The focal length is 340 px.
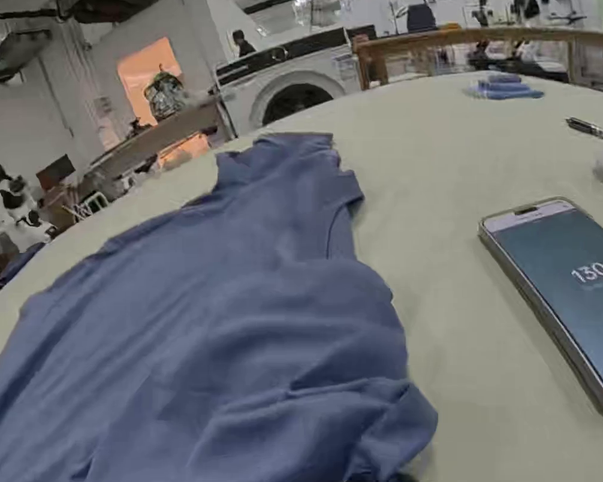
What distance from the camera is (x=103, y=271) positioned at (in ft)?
1.419

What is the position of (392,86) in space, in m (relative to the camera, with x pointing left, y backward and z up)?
(-0.253, -0.986, 0.493)

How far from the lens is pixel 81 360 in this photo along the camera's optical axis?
257 millimetres

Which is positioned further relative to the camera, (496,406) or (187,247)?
(187,247)

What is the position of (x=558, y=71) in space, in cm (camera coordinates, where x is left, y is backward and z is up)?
(-284.4, -306.2, 230.8)

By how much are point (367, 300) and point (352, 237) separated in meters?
0.096

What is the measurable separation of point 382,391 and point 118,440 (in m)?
0.141

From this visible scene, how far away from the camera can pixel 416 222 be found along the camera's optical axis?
0.804ft

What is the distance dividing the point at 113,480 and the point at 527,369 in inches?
8.17

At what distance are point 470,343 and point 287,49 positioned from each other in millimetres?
1565

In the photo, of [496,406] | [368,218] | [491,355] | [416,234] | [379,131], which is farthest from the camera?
[379,131]

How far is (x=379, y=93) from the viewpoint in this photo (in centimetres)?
91.7

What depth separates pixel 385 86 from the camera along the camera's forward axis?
1.010 meters

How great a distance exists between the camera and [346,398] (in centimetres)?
11.4

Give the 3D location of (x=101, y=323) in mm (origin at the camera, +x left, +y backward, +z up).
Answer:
(206, -307, -68)

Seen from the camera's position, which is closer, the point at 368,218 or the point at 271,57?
the point at 368,218

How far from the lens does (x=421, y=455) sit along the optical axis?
3.86 inches

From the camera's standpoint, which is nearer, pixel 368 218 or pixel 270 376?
pixel 270 376

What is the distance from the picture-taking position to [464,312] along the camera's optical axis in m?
0.156

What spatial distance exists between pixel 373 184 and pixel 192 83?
665.8 centimetres

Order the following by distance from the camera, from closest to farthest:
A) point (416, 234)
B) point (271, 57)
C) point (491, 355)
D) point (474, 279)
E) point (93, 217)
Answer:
point (491, 355), point (474, 279), point (416, 234), point (93, 217), point (271, 57)

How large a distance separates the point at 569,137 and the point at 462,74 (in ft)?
2.579

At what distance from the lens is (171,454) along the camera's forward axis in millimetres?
132
